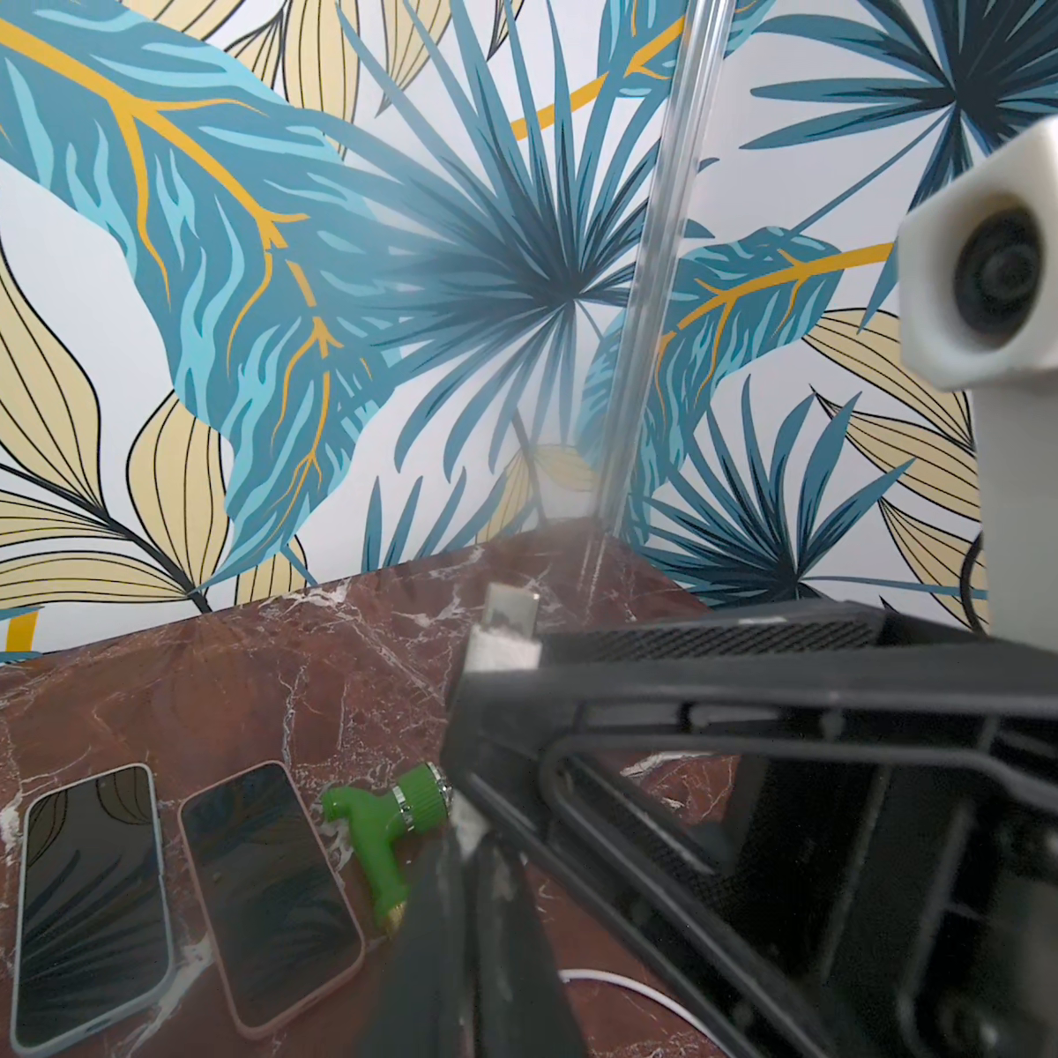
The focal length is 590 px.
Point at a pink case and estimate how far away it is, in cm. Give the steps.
Pixel: (267, 891)
Opposite edges: (215, 784), (310, 1005)
Size in the image = √((310 − 215)² + (1005 − 784)²) = 241 px
True size ≈ 14.7 cm
Distance = focal length × true size ÷ size in the image = 590 × 14.7 ÷ 241 = 36.0 cm
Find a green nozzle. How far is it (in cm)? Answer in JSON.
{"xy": [387, 823], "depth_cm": 39.0}
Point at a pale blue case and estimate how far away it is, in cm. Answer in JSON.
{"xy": [91, 904], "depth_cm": 34.4}
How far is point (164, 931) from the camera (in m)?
0.338
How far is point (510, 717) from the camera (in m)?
0.081
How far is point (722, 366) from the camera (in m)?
0.672
